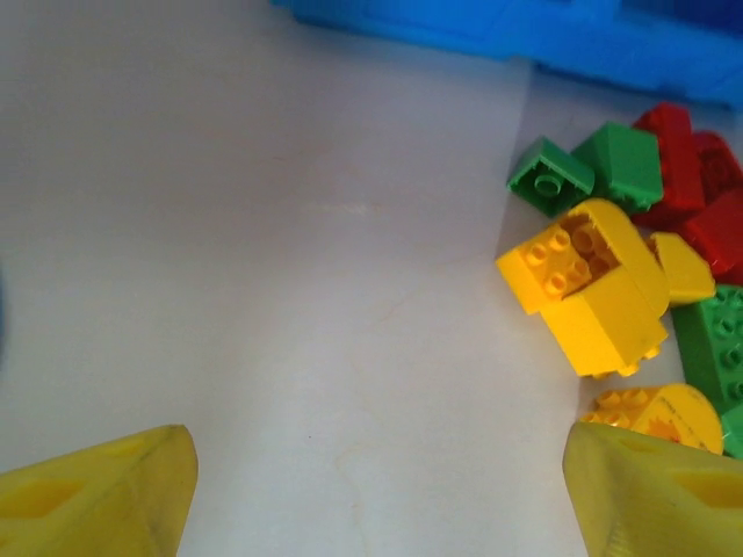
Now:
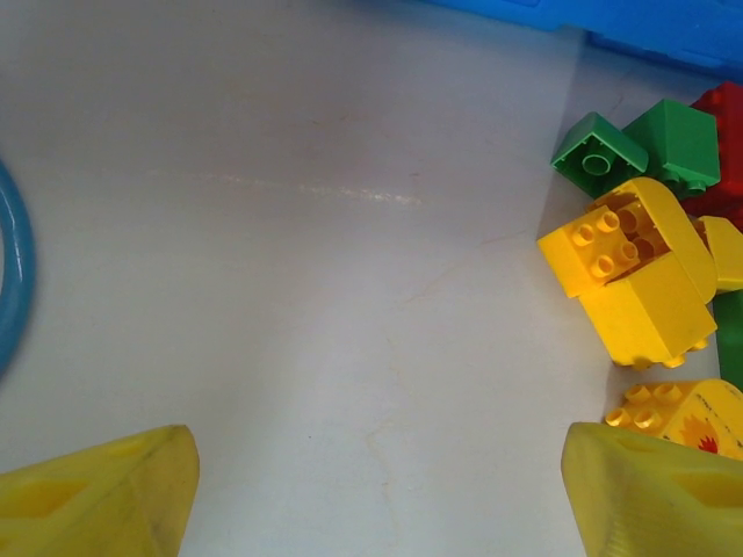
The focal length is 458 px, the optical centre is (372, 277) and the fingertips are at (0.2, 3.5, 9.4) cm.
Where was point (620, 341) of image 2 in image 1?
[580, 353]
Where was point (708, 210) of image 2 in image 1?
[657, 226]
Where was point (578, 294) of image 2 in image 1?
[537, 310]
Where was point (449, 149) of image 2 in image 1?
[408, 176]
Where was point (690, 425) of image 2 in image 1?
[654, 426]
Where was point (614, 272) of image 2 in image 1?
[567, 288]
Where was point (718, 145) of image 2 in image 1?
[660, 163]
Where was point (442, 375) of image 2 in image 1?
[409, 395]
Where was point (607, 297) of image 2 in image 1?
[564, 312]
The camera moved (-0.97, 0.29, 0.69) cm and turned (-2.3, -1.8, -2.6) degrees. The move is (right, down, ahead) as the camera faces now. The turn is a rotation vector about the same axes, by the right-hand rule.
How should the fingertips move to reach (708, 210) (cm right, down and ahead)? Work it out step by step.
Same point in image 1: (657, 226)
Lens distortion: small
With the camera's turn undone = (657, 226) rotated by (2.3, 1.8, 2.6) degrees = (681, 220)
Disparity in x = 681 - 708 = -27 px
Pixels from centre = 681 - 372 = 309 px
Depth = (focal length * move right - pixels from centre * move ahead) / disparity = (458 * (-0.97) - 309 * 0.69) / (-27) = (-444.26 - 213.21) / (-27) = -657.47 / (-27) = 24.4 cm
Right of the camera ~ 18.2 cm
Down from the camera ~ -3.6 cm
Offset = (right, down, depth) - fingertips = (18.2, -3.6, 24.4) - (0.2, 3.5, 9.4) = (18.0, -7.1, 15.0) cm
Would closing now pinch that exact spot? no
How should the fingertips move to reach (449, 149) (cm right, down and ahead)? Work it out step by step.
Same point in image 1: (408, 176)
Lens distortion: small
With the camera's turn undone = (408, 176) rotated by (2.3, 1.8, 2.6) degrees = (428, 158)
Disparity in x = 428 - 449 = -21 px
Pixels from centre = 428 - 372 = 56 px
Depth = (focal length * move right - pixels from centre * move ahead) / disparity = (458 * (-0.97) - 56 * 0.69) / (-21) = (-444.26 - 38.64) / (-21) = -482.9 / (-21) = 23.0 cm
Right of the camera = (x - centre x) * depth / focal length = (449 - 372) * 23.0 / 458 = 3.9 cm
Down from the camera = (y - centre y) * depth / focal length = (149 - 277) * 23.0 / 458 = -6.4 cm
Offset = (right, down, depth) - fingertips = (3.9, -6.4, 23.0) - (0.2, 3.5, 9.4) = (3.7, -9.9, 13.6) cm
Would closing now pinch that exact spot? no
